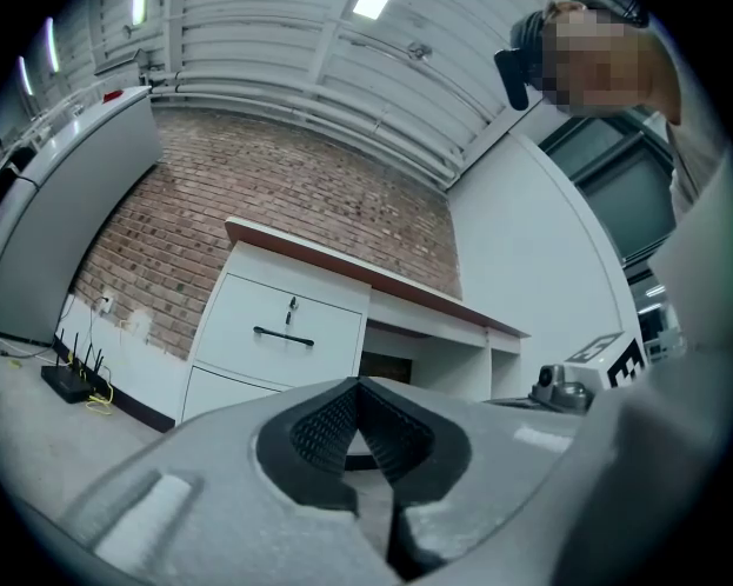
- What is the distance between the camera and the top drawer at x=280, y=328 (metres)?
- The depth is 0.31 m.
- Depth reading at the spot at pixel x=485, y=253 (metres)?
- The depth is 1.37 m.
- Between the spot at pixel x=420, y=225 and the spot at pixel x=494, y=319, which is nearer the lens?
- The nearer one is the spot at pixel x=494, y=319.
- Checking: how far is the spot at pixel x=366, y=167 from the top drawer at x=280, y=328 (metres)?
- Looks like 1.76 m.
- Give me the range from the camera to the spot at pixel x=366, y=167. I need it in metres.
- 1.50 m, roughly.
- Distance of the spot at pixel x=478, y=306 from the lens (metres)?
- Its depth is about 1.32 m.
- Give the depth of the spot at pixel x=313, y=271 relative to the camera. I need it in metres.
- It's 0.38 m away.
